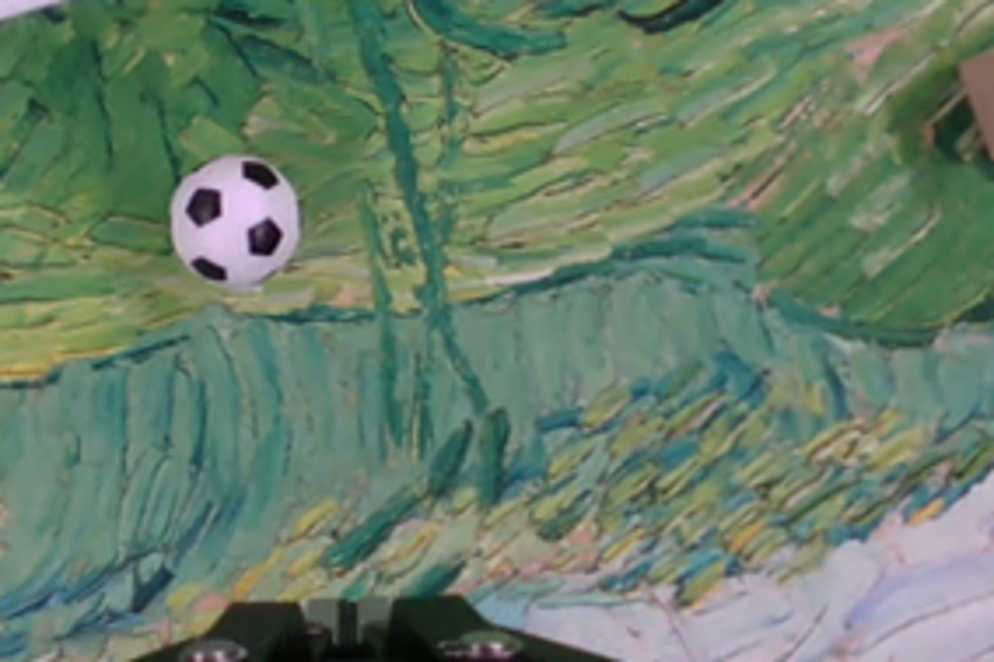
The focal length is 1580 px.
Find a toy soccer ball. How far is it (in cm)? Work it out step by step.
Location: (232, 215)
Opposite edges: (173, 222), (299, 222)
Span in pixels = 299 - 173 = 126 px
Real span ≈ 3.3 cm
Depth = focal length · real span / span in pixels = 1580 · 3.3 / 126 = 41.4 cm
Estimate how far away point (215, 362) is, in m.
0.447
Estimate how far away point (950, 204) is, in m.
0.450
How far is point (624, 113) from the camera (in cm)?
44.9
